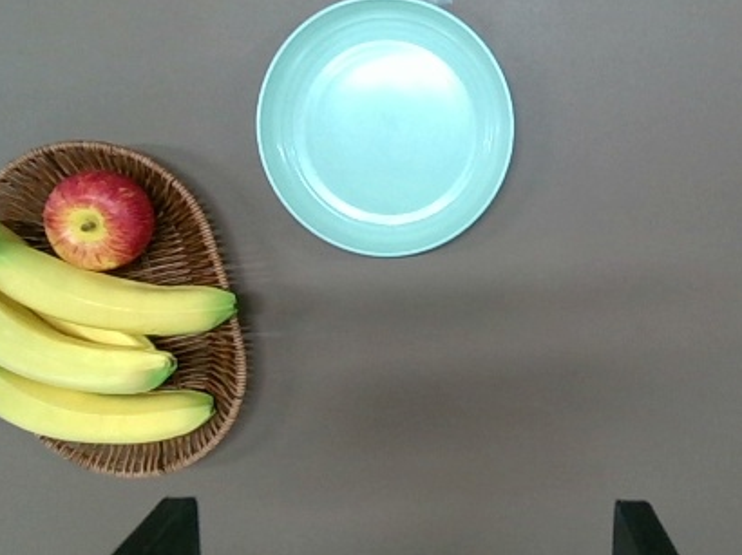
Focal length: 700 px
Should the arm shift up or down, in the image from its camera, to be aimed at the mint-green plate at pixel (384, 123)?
Up

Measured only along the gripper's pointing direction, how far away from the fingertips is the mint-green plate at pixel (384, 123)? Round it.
40 centimeters

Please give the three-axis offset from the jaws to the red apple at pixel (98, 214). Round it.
Left: 25 centimeters, then up: 6 centimeters, then forward: 35 centimeters

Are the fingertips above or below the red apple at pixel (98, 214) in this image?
Below

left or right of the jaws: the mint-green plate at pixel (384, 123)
Left

